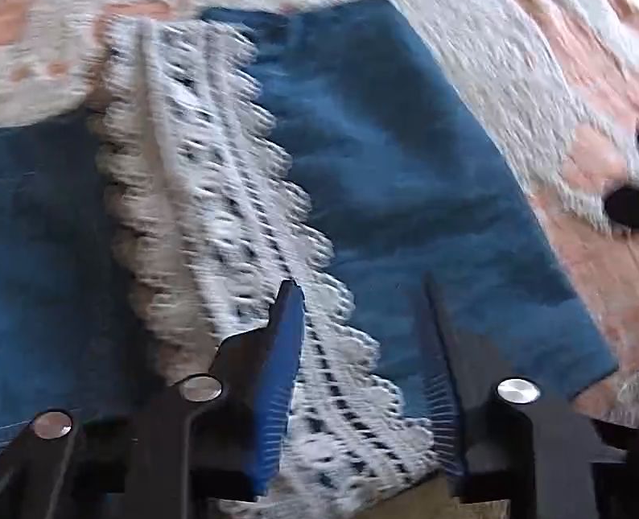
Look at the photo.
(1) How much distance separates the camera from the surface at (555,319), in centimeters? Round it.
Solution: I'd estimate 18 cm.
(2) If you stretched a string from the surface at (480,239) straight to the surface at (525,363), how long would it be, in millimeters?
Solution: Just about 57 mm.
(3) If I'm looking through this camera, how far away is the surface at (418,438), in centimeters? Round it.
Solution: The camera is 14 cm from the surface at (418,438).
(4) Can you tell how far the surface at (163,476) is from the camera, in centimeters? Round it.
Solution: Around 6 cm.
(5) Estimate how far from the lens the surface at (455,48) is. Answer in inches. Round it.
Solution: 11 in from the camera.
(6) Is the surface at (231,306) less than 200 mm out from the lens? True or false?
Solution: true
